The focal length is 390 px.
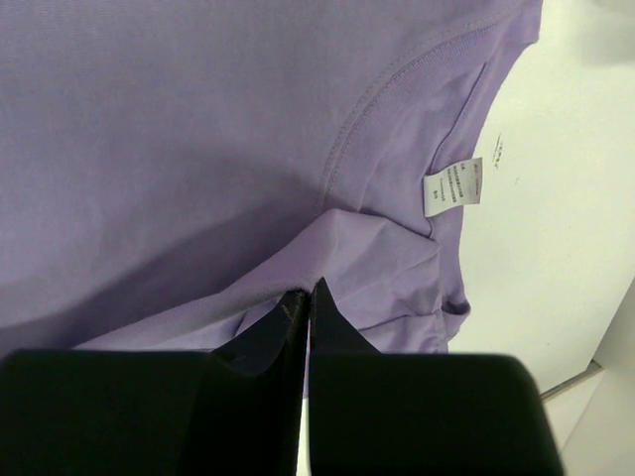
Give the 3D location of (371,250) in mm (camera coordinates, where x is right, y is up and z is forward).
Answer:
(24, -8, 204)

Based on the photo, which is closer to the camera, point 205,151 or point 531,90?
point 205,151

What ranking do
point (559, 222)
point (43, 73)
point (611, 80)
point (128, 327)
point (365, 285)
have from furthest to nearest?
point (559, 222)
point (611, 80)
point (365, 285)
point (128, 327)
point (43, 73)

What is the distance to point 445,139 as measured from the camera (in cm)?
19.5

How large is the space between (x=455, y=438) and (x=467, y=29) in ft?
0.602

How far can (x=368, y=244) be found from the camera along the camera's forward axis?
0.660 feet

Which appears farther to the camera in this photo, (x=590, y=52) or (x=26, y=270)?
(x=590, y=52)

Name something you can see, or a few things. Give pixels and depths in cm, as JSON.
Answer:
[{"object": "lavender t-shirt", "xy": [197, 149], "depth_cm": 15.1}]

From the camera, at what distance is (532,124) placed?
0.742ft

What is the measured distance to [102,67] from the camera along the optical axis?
127 mm

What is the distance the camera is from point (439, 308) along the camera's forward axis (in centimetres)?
24.7

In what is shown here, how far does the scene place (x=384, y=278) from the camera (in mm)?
214

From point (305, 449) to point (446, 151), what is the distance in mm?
168

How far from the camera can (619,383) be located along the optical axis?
18.90 inches

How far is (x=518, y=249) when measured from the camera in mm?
284

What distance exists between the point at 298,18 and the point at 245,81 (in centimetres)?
3.1

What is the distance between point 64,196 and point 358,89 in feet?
0.402

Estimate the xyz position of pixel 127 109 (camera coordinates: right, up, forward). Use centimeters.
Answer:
(-7.0, 4.4, 13.5)
